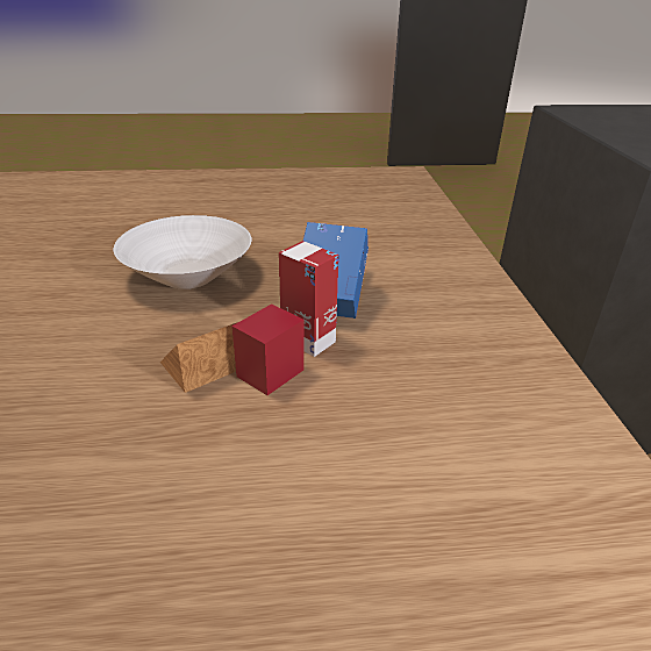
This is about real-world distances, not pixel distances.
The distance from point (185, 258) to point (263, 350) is 25 centimeters.
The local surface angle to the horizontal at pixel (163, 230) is 46 deg.
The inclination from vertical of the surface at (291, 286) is 0 deg.
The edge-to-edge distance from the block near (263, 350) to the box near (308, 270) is 2 centimeters.
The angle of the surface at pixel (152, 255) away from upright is 48 deg.
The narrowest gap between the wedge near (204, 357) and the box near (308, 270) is 5 centimeters.
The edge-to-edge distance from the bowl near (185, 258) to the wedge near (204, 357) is 7 centimeters.
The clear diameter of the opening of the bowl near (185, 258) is 14 centimeters.
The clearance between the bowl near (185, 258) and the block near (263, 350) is 10 centimeters.
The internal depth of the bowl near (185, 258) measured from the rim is 4 centimeters.
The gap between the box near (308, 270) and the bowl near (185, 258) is 9 centimeters.
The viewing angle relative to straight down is 56 deg.
